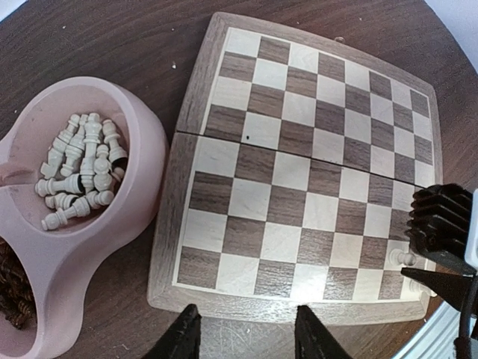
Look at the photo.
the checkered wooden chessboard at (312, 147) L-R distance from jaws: right 5.5 cm
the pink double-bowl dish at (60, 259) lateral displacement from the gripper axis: left 13.8 cm
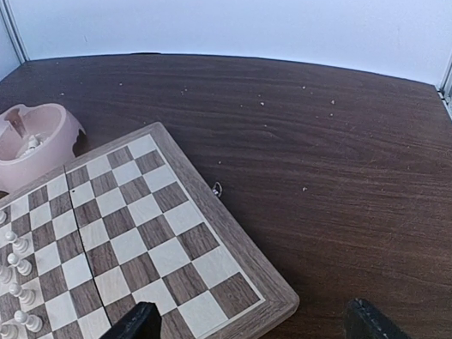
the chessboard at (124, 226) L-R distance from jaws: left 12.3 cm
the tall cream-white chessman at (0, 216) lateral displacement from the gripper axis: left 30.3 cm
